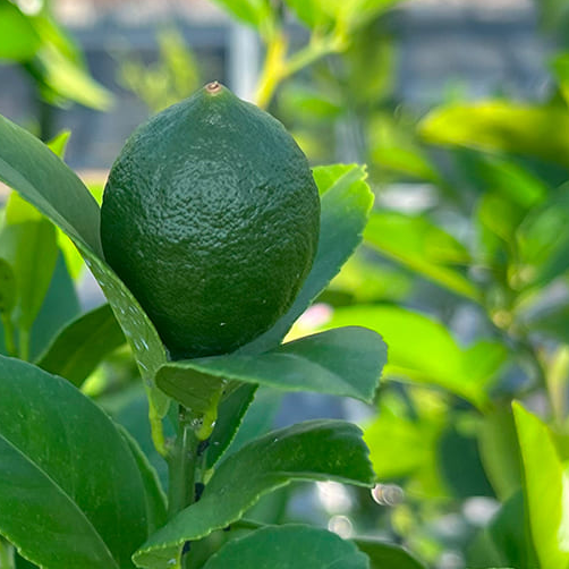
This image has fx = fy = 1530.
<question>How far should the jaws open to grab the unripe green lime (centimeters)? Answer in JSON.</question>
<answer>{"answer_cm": 4.2}</answer>
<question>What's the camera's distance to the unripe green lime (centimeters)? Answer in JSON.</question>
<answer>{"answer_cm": 30.2}</answer>
